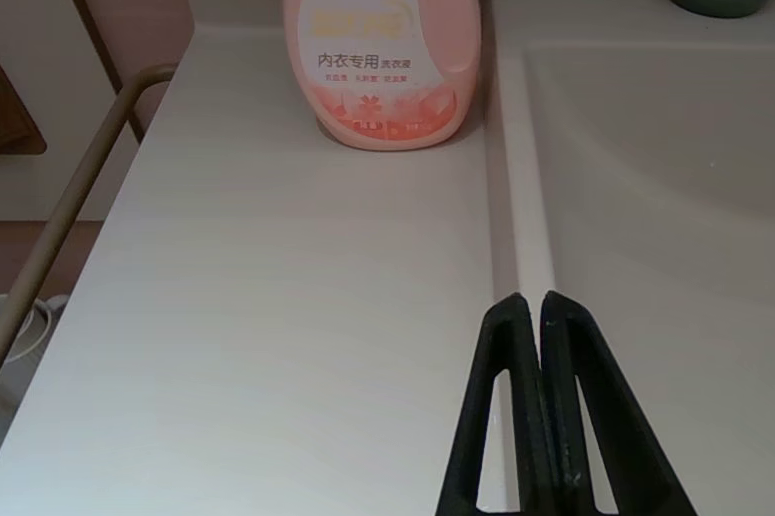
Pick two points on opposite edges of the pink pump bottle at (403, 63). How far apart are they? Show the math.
Actual span ~ 11.5 cm
Opposite edges: (291, 63), (478, 63)
Apparent span = 478 - 291 = 187 px
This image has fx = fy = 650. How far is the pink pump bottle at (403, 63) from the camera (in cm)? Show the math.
Depth = focal length * actual span / apparent span = 650 * 11.5 / 187 = 40.0 cm
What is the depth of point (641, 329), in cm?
41.3
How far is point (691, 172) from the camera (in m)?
0.485
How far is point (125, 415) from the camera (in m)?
0.325
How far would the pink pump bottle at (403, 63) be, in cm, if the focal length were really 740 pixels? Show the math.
Depth = focal length * actual span / apparent span = 740 * 11.5 / 187 = 45.5 cm
